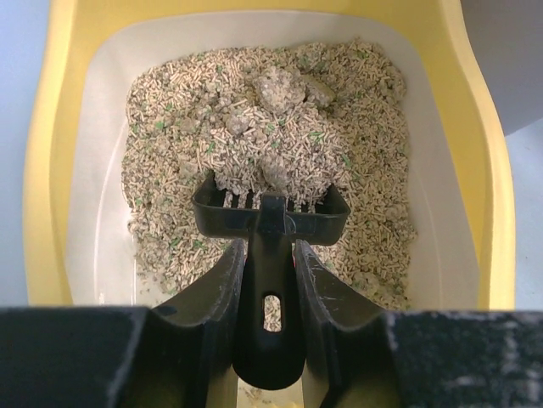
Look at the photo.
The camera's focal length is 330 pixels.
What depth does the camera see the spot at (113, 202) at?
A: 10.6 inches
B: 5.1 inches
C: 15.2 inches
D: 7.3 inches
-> A
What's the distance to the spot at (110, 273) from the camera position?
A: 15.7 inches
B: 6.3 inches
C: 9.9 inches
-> C
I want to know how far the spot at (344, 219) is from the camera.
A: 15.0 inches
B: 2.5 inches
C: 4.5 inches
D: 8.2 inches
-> D
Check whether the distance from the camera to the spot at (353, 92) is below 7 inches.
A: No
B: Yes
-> A
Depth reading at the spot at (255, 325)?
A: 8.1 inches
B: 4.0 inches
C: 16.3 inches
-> B
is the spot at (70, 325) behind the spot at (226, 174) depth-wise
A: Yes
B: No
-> B
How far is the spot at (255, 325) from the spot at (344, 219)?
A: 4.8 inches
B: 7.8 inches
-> A
